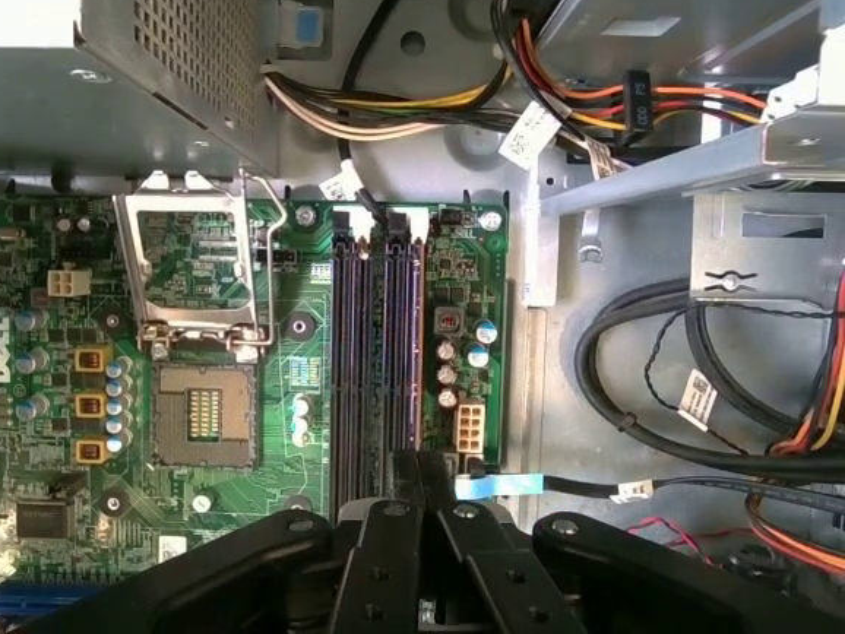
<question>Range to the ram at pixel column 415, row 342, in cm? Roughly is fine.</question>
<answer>~20 centimeters</answer>
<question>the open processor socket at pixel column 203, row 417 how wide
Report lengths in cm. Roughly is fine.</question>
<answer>~4 centimeters</answer>
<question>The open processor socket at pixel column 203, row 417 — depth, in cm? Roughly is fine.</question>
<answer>~23 centimeters</answer>
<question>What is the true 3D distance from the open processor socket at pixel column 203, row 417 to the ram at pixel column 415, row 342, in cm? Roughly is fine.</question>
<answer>~9 centimeters</answer>
